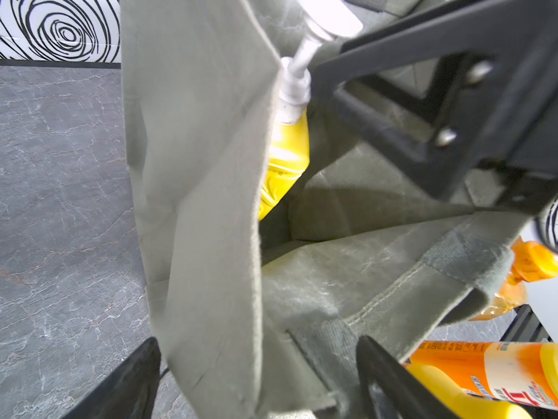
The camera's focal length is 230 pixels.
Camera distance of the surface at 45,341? 219 millimeters
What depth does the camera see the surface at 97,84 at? 354 millimeters
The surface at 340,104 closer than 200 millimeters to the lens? yes
